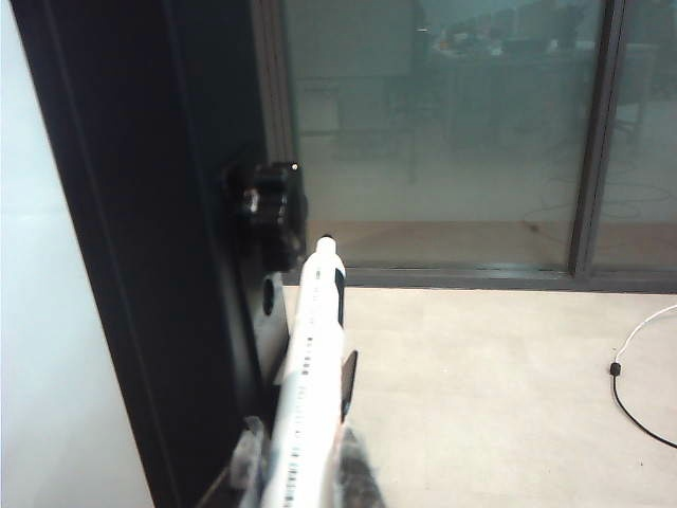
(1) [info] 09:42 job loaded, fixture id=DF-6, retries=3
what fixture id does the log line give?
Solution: the fixture id in the log is DF-6.
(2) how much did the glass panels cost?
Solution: can't tell from a photo
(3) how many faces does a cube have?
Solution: six faces
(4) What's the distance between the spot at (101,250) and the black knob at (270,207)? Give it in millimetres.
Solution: 33 mm
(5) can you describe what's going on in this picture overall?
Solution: a white pen-like object with a dark tip points away from the camera, right beside a tall black panel with a knob on it. behind it there's a pale floor and a wall of dark-framed glass that shows a faint, hazy view of a room. a cord curves across the floor on the right.
